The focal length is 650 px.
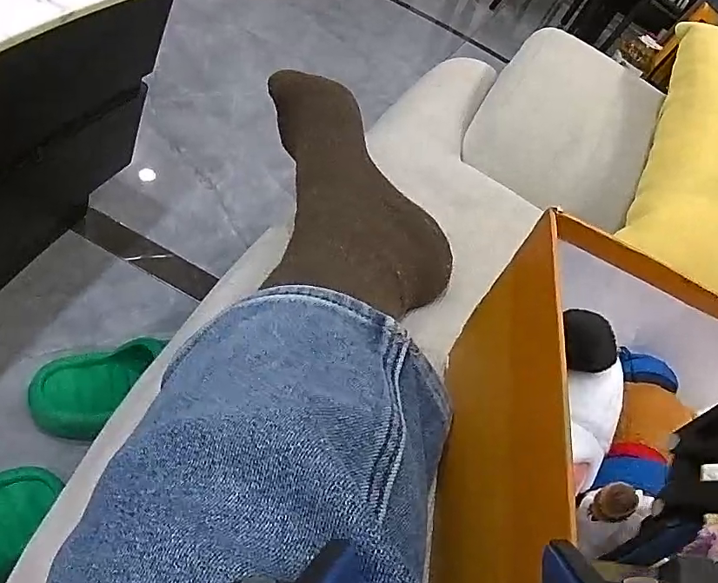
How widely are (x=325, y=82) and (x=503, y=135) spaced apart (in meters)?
0.218

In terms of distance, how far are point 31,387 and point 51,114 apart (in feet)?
0.915

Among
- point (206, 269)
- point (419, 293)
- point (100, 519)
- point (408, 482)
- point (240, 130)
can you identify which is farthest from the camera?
point (240, 130)

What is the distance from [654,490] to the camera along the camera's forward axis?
0.864ft

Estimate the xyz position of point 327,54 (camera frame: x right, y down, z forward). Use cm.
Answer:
(-8.9, -56.7, 148.4)

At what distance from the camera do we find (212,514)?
157 millimetres

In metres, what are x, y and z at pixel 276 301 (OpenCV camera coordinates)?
(-0.034, 0.004, 0.269)

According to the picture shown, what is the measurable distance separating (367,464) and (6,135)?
51.7cm

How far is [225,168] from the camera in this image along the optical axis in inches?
40.93

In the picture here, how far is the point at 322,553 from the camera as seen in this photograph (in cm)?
12.2

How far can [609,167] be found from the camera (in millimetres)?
578

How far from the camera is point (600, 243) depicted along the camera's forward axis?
0.293 meters

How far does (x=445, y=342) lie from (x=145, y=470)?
23.7 cm

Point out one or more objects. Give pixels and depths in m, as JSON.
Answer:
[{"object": "denim-clad leg", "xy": [279, 448], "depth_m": 0.176}, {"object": "beige sofa", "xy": [540, 118], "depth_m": 0.599}]

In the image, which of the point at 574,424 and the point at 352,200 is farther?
the point at 352,200

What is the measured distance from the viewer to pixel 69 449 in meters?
0.626

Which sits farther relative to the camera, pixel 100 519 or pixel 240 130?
pixel 240 130

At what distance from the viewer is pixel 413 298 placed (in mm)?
382
